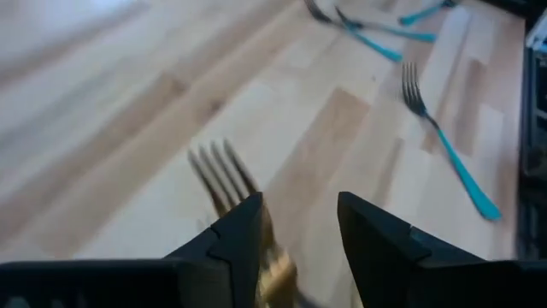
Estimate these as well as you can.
> Which has more distance from the camera: the gold fork at (230, 190) or pixel (347, 115)?
Pixel (347, 115) is deeper.
> the camera and pixel (28, 105) less than 20 in apart?
yes
> distance from camera to pixel (408, 186)? Roughly is fine.
I'd estimate 11 in.
> What's the depth of pixel (45, 121) in this frame? Roughly is fine.
About 10 in from the camera.
> Camera-to-pixel (176, 242) range? Roughly is fine.
The depth is 9 in.
